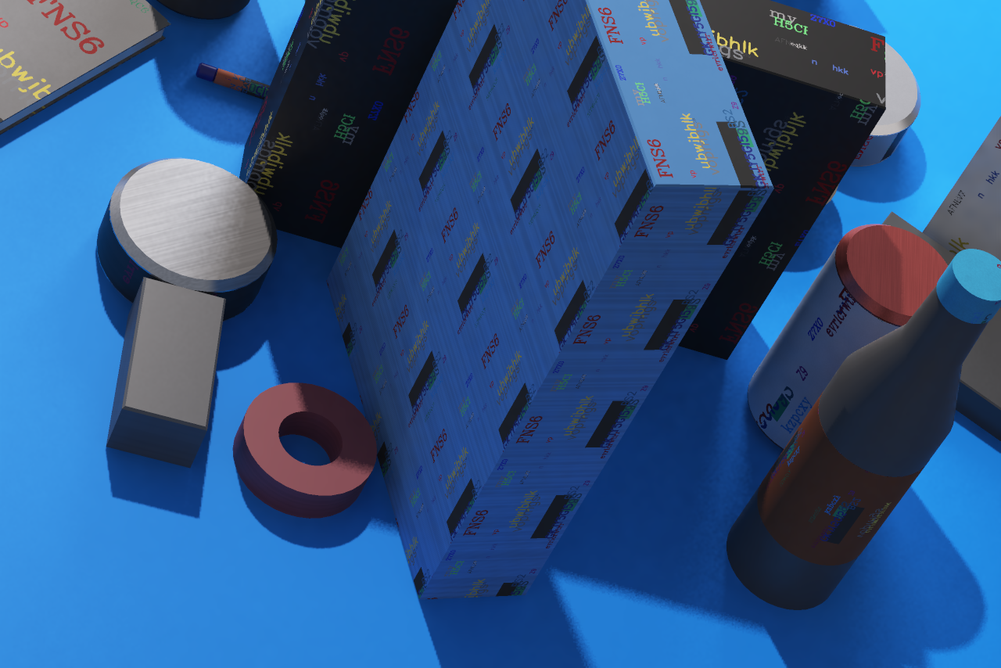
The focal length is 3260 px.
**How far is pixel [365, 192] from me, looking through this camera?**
5 ft

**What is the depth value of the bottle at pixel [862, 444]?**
5 ft

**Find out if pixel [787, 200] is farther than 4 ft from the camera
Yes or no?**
Yes

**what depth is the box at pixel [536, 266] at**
5 ft

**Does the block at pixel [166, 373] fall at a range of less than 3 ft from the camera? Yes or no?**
No

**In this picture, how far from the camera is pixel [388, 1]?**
5 ft

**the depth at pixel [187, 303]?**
5 ft

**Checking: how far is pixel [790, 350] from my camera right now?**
5 ft

